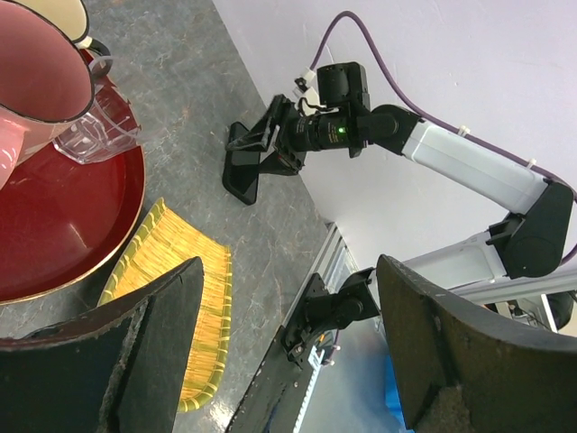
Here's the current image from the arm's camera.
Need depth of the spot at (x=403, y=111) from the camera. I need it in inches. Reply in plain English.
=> In camera coordinates, the spot at (x=403, y=111) has a depth of 18.6 inches.
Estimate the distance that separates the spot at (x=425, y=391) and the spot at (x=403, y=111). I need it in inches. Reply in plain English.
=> The direct distance between the spot at (x=425, y=391) and the spot at (x=403, y=111) works out to 17.2 inches.
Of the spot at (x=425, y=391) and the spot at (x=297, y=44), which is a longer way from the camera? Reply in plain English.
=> Of the spot at (x=425, y=391) and the spot at (x=297, y=44), the more distant from the viewpoint is the spot at (x=297, y=44).
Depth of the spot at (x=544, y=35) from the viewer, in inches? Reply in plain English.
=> The spot at (x=544, y=35) lies at roughly 23.3 inches from the camera.
